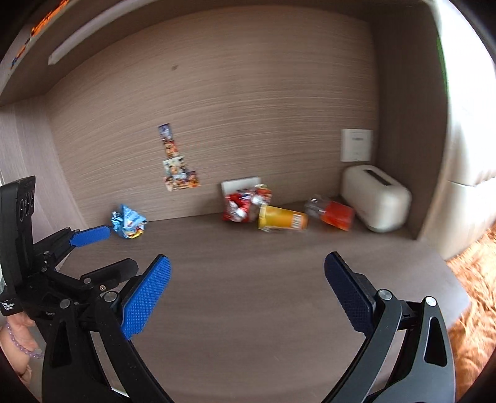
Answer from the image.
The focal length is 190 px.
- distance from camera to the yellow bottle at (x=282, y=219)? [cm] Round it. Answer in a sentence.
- The camera is separated from the yellow bottle at (x=282, y=219) by 37 cm.
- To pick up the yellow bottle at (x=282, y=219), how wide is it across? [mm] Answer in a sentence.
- A gripper closing on the yellow bottle at (x=282, y=219) needs an opening of about 43 mm.
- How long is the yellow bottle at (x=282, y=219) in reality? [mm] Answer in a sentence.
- Physically, the yellow bottle at (x=282, y=219) is about 99 mm in length.
